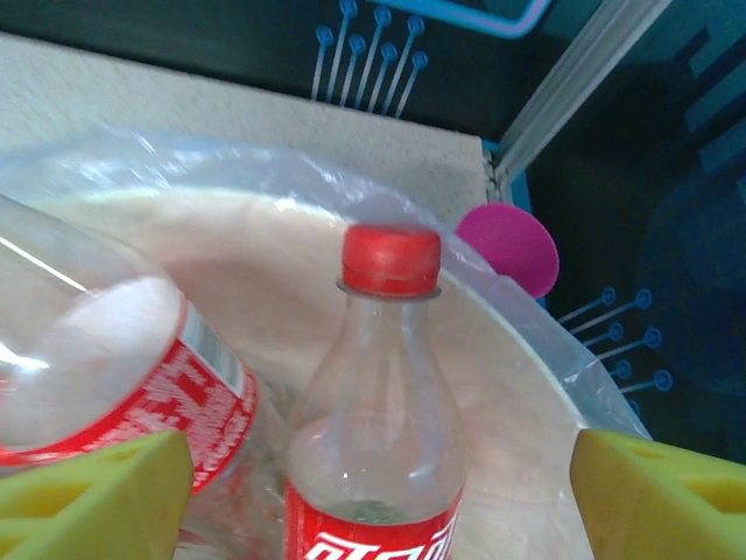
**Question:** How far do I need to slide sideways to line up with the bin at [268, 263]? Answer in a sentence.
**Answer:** Measured sideways from the fingers, the position of the bin at [268, 263] is 4.2 cm left.

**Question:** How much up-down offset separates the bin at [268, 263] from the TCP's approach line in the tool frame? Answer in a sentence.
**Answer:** For the arm to point straight at the bin at [268, 263], its up/down shift in the gripper's own frame is 0.2 cm up.

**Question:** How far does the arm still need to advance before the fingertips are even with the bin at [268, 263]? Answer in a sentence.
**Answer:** The gripper's remaining advance to be level with the bin at [268, 263] is 9.2 cm.

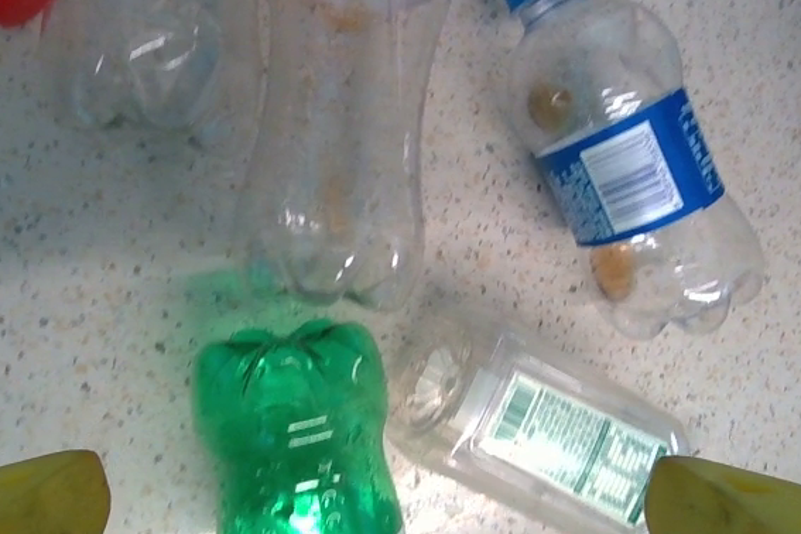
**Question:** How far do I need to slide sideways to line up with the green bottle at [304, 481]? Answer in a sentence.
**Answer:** Measured sideways from the fingers, the position of the green bottle at [304, 481] is 2.0 cm left.

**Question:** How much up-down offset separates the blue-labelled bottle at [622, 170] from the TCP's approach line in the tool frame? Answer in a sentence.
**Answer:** For the arm to point straight at the blue-labelled bottle at [622, 170], its up/down shift in the gripper's own frame is 2.0 cm up.

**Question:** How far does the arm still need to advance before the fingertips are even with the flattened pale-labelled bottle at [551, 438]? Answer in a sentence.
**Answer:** The gripper's remaining advance to be level with the flattened pale-labelled bottle at [551, 438] is 6.8 cm.

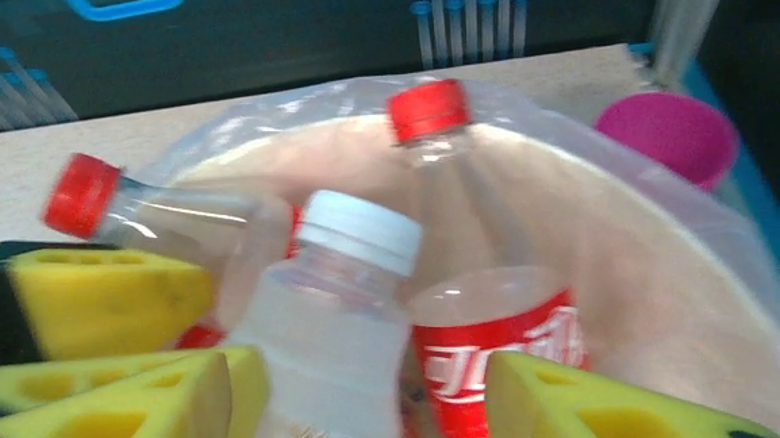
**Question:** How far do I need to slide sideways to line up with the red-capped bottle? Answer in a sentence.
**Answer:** Measured sideways from the fingers, the position of the red-capped bottle is 2.8 cm right.

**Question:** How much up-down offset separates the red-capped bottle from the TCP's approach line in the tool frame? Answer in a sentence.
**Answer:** For the arm to point straight at the red-capped bottle, its up/down shift in the gripper's own frame is 0.9 cm up.

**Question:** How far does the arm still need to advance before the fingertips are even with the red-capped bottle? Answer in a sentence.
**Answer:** The gripper's remaining advance to be level with the red-capped bottle is 10.7 cm.

